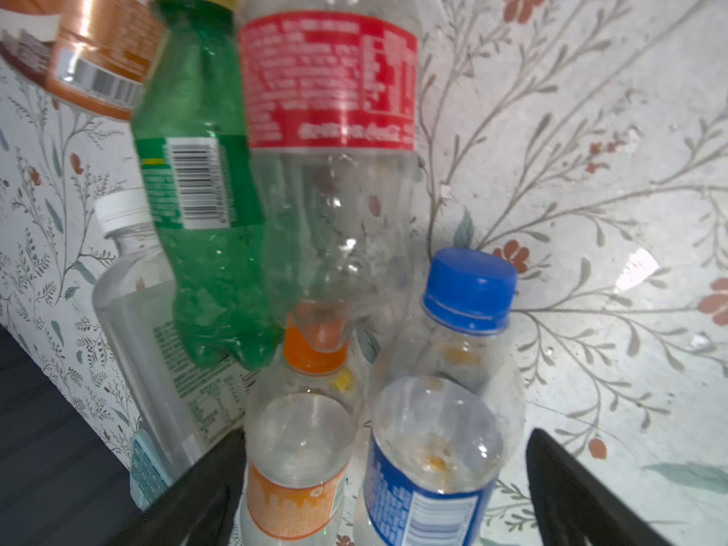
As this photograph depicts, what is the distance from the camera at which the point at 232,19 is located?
0.125 m

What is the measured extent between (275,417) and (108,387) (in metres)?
0.326

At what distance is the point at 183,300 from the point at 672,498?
231 millimetres

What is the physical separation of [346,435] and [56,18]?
0.669ft

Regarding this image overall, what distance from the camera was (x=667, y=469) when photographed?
0.122 meters

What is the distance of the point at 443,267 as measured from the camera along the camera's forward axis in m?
0.100

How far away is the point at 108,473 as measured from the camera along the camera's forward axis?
453 mm

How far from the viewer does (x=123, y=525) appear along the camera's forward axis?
424mm

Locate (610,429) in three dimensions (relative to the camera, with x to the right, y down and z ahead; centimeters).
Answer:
(10.9, 6.5, 12.8)

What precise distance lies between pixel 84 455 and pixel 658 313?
649 millimetres

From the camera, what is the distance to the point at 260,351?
0.490 ft

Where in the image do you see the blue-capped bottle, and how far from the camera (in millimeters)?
[443, 473], 105 millimeters

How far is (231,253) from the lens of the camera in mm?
131

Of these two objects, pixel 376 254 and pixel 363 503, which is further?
pixel 363 503

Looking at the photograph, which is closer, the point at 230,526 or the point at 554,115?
the point at 230,526

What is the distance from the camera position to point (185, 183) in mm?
119

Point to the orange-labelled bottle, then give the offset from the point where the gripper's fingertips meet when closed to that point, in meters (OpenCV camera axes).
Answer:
(297, 467), offset (-0.037, 0.035, 0.053)

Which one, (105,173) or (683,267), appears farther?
(105,173)

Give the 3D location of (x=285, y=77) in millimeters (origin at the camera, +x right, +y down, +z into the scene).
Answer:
(-21, -50, 85)
